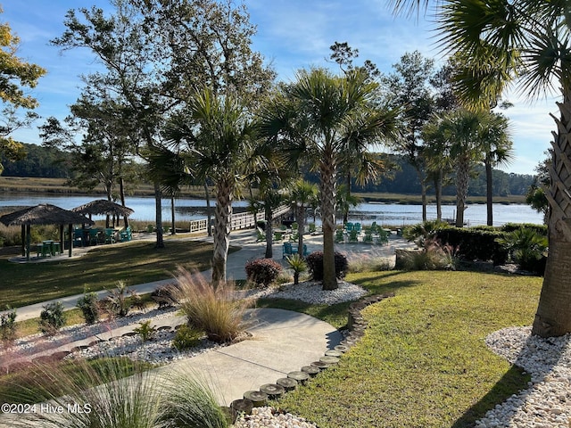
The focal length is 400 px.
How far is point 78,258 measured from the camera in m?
18.7

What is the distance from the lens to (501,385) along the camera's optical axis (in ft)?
13.7

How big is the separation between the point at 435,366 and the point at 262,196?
6.38 metres

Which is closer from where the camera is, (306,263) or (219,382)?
(219,382)

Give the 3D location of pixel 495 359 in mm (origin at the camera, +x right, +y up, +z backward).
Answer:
(2527, -1755, -4871)

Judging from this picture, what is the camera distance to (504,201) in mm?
77812

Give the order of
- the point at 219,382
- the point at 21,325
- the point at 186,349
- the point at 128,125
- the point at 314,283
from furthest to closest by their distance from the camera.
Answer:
the point at 128,125 → the point at 314,283 → the point at 21,325 → the point at 186,349 → the point at 219,382

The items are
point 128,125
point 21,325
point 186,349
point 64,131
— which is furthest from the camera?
point 64,131

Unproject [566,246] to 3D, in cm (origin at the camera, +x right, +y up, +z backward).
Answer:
(346, -40, -499)

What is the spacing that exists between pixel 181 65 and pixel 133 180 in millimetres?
15031

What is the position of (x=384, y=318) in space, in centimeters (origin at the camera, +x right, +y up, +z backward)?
(165, -176, -679)

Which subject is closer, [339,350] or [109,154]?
[339,350]

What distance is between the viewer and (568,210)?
4.97 metres

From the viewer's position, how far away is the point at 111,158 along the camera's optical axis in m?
28.5

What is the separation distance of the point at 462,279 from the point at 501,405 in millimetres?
7098

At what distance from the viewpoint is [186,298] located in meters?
6.41

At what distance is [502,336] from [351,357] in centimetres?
226

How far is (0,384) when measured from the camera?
4691 millimetres

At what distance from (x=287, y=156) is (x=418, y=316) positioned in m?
4.60

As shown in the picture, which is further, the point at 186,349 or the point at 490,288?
the point at 490,288

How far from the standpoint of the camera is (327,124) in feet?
28.2

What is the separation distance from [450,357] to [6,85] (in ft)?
61.5

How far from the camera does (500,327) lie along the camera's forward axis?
19.9 feet
